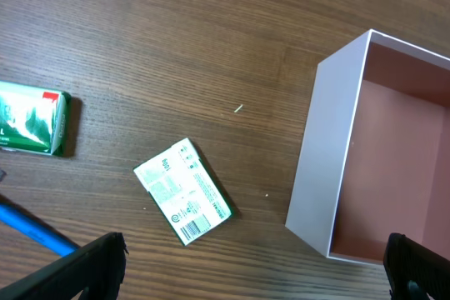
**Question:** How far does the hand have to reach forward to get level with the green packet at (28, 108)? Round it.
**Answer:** 14 cm

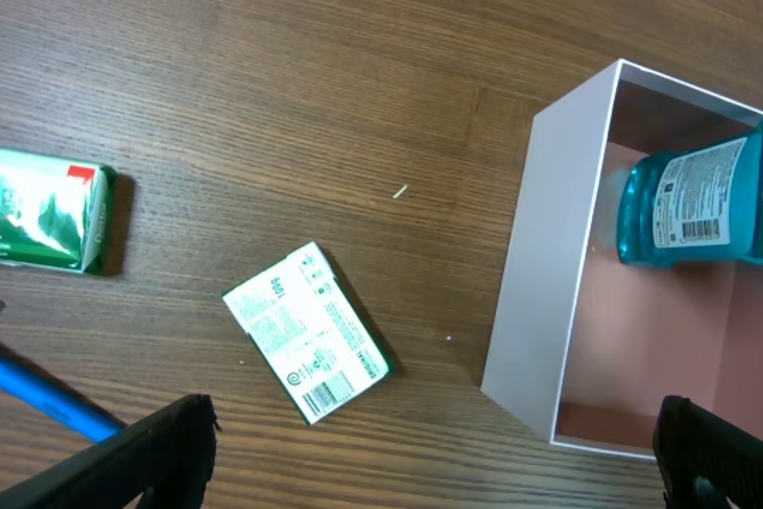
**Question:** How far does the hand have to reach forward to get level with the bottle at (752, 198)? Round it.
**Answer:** 14 cm

